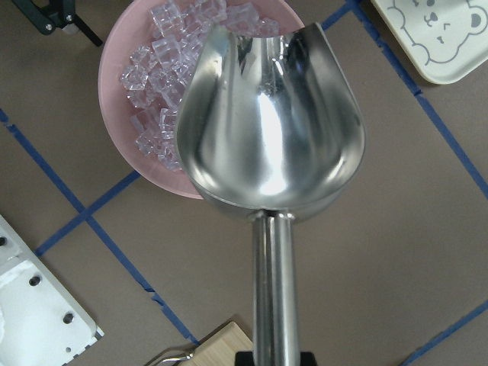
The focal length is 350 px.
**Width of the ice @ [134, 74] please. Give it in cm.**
Roughly 2.6 cm.

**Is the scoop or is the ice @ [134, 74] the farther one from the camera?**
The ice.

